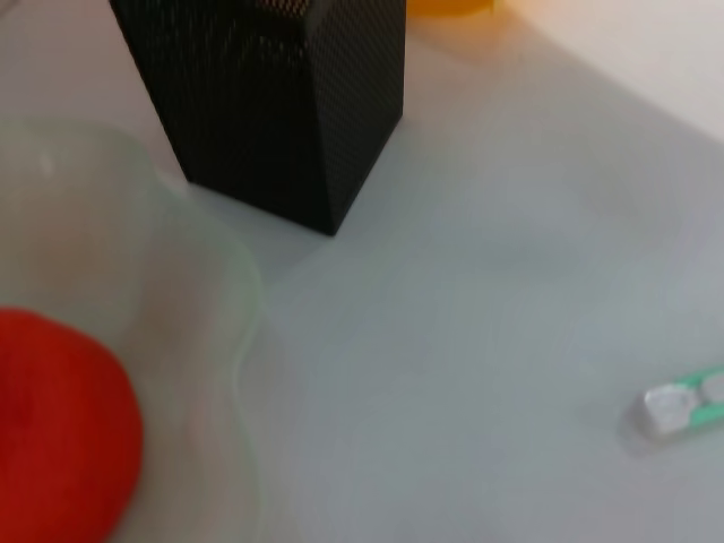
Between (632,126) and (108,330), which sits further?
(632,126)

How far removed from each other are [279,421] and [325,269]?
2.45 inches

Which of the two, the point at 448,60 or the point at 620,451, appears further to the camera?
the point at 448,60

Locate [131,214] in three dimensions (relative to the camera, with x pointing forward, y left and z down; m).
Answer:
(0.242, 0.078, -0.021)

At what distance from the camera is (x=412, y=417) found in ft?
0.797

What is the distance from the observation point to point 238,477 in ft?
0.772

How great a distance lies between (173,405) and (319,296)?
6.7 centimetres

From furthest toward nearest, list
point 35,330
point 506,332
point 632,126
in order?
point 632,126 > point 506,332 > point 35,330

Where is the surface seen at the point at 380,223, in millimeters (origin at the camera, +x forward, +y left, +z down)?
(281, -11, -21)

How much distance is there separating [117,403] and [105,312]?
5.0 cm

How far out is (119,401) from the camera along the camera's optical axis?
224 millimetres

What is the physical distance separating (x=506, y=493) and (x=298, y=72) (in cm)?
15.0

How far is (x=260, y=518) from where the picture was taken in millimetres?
224

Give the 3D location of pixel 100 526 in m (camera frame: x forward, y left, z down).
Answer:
(0.210, 0.077, 0.076)

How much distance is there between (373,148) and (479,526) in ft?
0.493

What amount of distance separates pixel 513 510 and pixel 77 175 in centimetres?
18.9

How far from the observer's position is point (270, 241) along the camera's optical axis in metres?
0.280

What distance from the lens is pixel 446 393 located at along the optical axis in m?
0.246

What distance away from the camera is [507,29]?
12.84 inches

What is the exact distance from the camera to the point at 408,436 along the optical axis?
240mm

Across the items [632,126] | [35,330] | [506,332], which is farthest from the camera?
[632,126]

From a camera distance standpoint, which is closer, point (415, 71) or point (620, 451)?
point (620, 451)

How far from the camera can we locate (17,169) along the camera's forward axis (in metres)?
0.252
